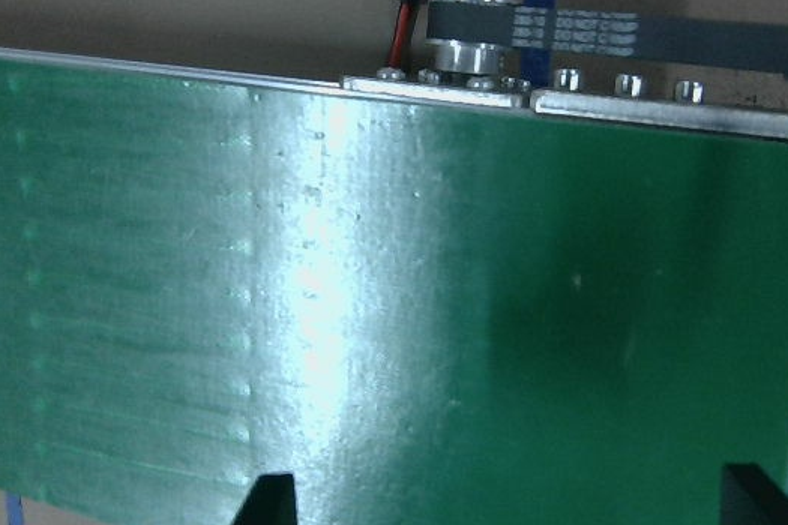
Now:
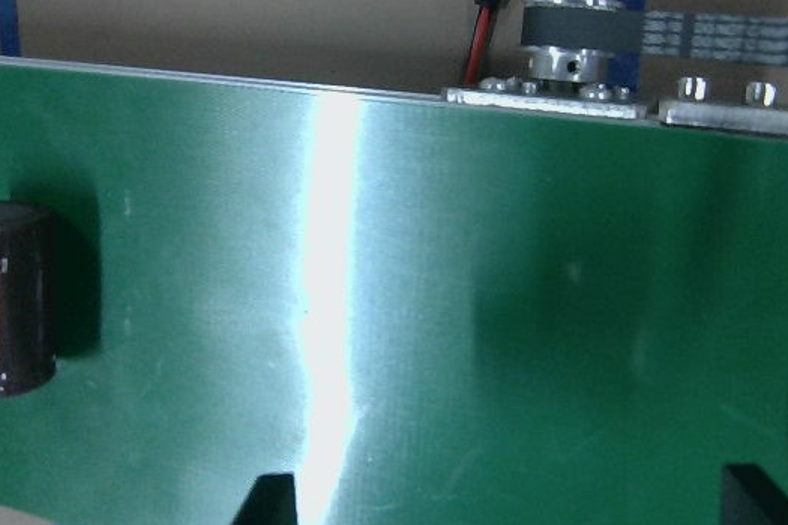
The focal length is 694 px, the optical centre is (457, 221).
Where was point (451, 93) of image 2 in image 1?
[346, 81]
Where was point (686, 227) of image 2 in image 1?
[557, 209]
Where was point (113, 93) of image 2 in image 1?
[41, 77]
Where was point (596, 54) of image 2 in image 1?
[494, 48]
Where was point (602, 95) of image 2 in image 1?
[486, 85]
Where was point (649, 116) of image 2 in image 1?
[523, 104]
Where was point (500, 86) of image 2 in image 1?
[395, 75]
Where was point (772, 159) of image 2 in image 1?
[631, 146]
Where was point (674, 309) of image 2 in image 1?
[548, 287]
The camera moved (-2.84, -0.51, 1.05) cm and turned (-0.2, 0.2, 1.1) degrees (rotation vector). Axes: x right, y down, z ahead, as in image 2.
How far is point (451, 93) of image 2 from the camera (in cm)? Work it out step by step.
Match in image 1: (346, 81)
Lens distortion: small
With the camera's turn undone = (346, 81) rotated by (0.2, -0.2, -1.1) degrees = (341, 81)
Shift in x = 341 - 451 = -110 px
Pixels from centre = 341 - 457 = -116 px
Depth = (focal length * move right - pixels from centre * move ahead) / shift = (694 * (-2.84) - (-116) * 1.05) / (-110) = (-1970.96 - (-121.8)) / (-110) = -1849.16 / (-110) = 16.8 cm
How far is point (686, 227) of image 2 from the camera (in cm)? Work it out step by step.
Match in image 1: (557, 209)
Lens distortion: small
With the camera's turn undone = (557, 209) rotated by (0.2, -0.2, -1.1) degrees = (554, 205)
Shift in x = 554 - 686 = -132 px
Pixels from centre = 554 - 457 = 97 px
Depth = (focal length * move right - pixels from centre * move ahead) / shift = (694 * (-2.84) - 97 * 1.05) / (-132) = (-1970.96 - 101.85) / (-132) = -2072.81 / (-132) = 15.7 cm
